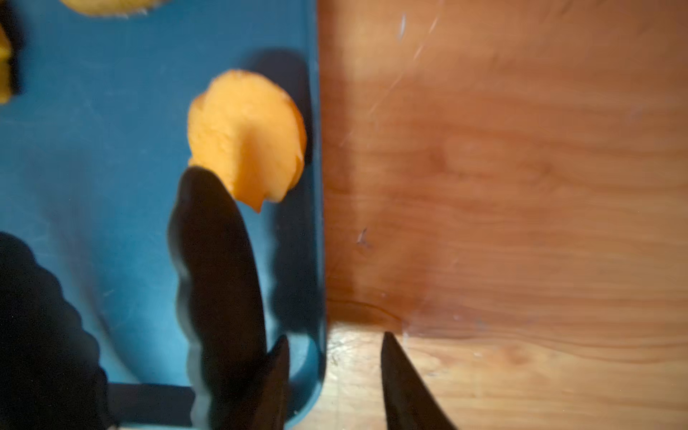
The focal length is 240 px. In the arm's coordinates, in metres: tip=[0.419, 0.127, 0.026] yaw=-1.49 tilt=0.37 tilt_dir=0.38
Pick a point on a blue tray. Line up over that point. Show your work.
Blue tray: pixel (111, 78)
Where the gripper would land: (341, 328)
Gap right in the picture ~ -0.091 m
Gap up in the picture ~ 0.098 m
Picture right, in the arm's axes = (cos(yaw), sin(yaw)) = (cos(-1.49), sin(-1.49)) = (0.081, -0.997)
Picture up, in the arm's axes = (-sin(yaw), cos(yaw)) = (0.997, 0.081)
Move = gap right * picture right + gap up * picture up = -0.091 * (0.081, -0.997) + 0.098 * (0.997, 0.081) = (0.090, 0.099) m
New position = tip + move = (0.419, 0.127) + (0.090, 0.099) = (0.509, 0.226) m
Length of the move = sqrt(0.090**2 + 0.099**2) = 0.134 m
Already lined up (within 0.02 m)? 0.134 >= 0.02, so no
